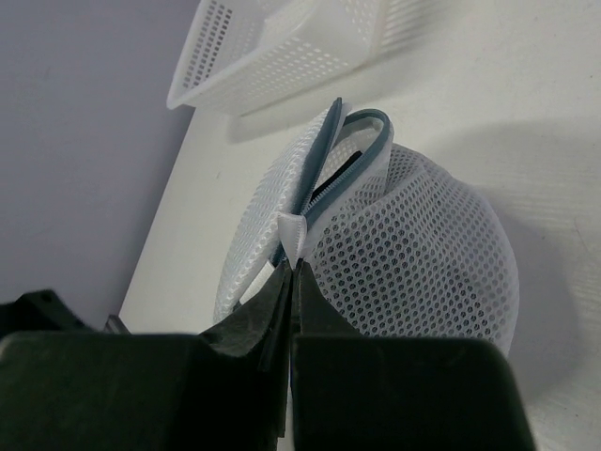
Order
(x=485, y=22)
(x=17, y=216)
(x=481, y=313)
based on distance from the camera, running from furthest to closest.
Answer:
(x=17, y=216), (x=485, y=22), (x=481, y=313)

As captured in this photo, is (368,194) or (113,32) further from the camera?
(113,32)

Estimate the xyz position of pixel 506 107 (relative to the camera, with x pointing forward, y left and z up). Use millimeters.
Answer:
(270, -146, 85)

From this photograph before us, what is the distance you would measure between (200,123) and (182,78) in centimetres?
16.9

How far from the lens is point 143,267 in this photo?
2.340 feet

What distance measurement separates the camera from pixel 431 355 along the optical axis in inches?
1.29

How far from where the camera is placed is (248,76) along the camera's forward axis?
16.92 inches

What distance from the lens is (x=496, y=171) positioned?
0.261 m

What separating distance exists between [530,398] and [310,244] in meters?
0.168

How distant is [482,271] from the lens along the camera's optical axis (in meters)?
0.172

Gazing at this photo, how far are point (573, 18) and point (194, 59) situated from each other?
503mm

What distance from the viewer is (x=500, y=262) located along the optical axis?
17.5 cm

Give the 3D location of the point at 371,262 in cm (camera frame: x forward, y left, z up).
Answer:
(15.6, -2.7, -1.6)

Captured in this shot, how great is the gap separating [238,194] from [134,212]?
1.160ft

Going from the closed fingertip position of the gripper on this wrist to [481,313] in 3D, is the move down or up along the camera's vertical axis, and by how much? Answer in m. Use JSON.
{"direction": "down", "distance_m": 0.024}

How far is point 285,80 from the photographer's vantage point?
1.443 ft

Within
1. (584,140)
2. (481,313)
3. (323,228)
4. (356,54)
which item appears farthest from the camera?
(356,54)

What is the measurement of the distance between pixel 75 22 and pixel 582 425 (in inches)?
34.10

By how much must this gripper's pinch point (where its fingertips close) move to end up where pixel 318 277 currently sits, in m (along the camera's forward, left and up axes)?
(0.003, -0.010, -0.004)

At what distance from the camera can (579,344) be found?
0.197m

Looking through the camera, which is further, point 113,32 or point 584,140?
point 113,32

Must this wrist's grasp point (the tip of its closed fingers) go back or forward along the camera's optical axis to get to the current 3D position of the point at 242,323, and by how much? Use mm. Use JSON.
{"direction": "back", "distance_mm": 65}

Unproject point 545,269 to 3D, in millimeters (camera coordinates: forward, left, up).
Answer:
(220, -142, -27)

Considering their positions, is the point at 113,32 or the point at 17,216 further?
the point at 113,32

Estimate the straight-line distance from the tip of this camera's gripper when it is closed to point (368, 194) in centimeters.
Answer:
4.5

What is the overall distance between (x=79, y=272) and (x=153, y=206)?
0.189 m

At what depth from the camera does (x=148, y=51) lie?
2.423 ft
